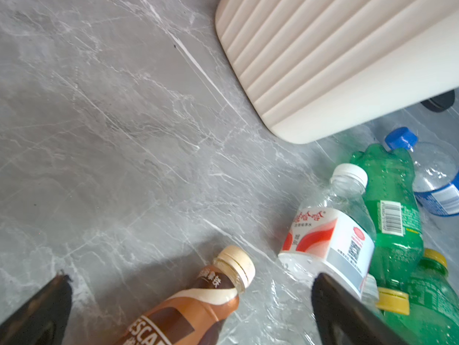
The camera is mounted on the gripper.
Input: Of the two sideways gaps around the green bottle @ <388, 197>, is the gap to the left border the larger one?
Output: yes
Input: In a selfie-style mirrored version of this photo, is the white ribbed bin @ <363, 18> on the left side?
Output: yes
